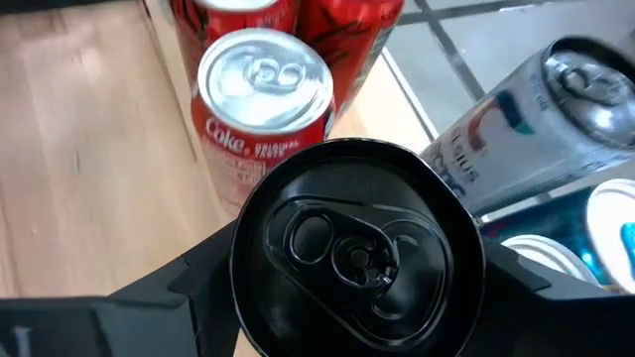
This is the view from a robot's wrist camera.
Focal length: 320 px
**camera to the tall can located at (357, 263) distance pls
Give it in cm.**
approx. 7.2 cm

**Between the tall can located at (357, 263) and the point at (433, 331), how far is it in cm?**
approx. 2.2 cm

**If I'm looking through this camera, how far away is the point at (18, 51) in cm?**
approx. 29.6 cm

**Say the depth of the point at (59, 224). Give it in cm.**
approx. 25.0 cm

